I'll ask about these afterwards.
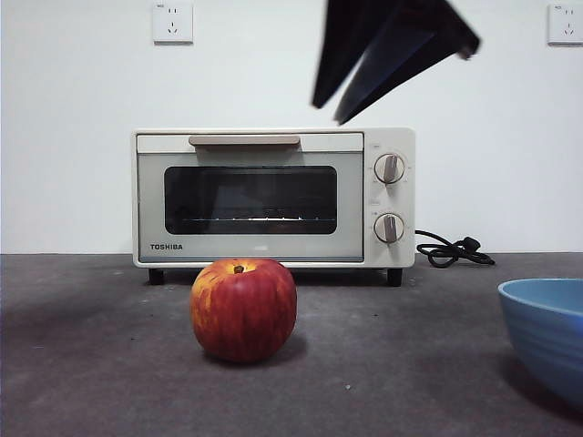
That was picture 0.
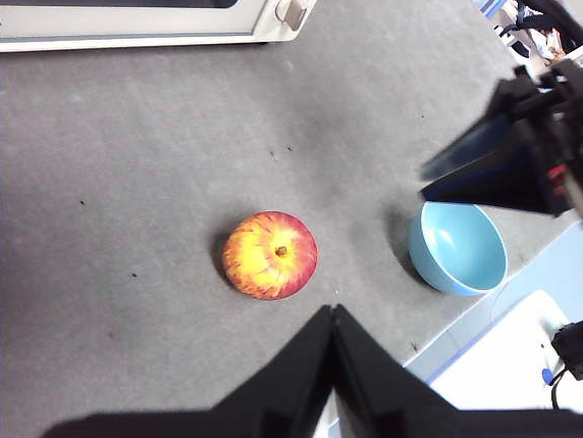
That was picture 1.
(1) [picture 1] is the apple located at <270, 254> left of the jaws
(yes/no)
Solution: yes
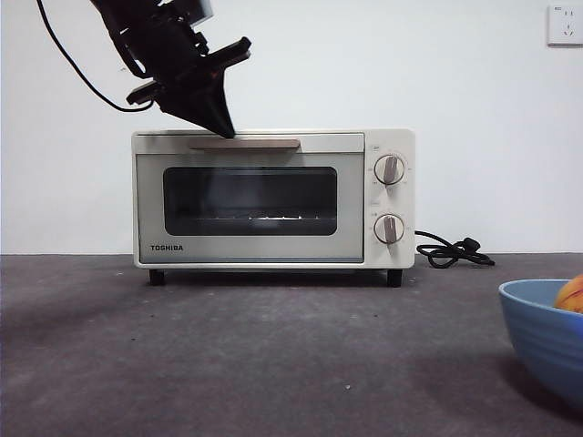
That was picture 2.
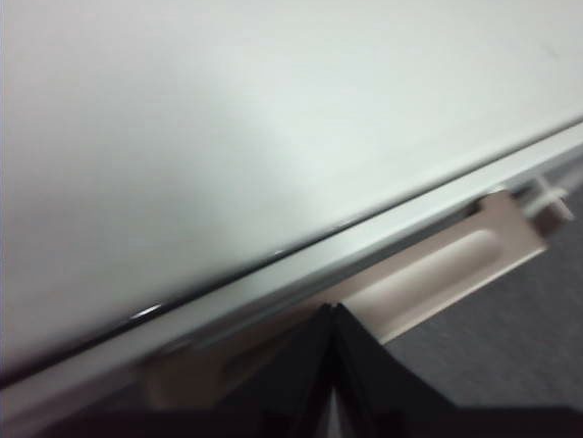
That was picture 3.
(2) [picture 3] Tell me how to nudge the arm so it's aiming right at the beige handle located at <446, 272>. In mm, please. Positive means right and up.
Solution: [35, 7]
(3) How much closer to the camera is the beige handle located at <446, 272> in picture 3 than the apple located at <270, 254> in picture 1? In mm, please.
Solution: 233
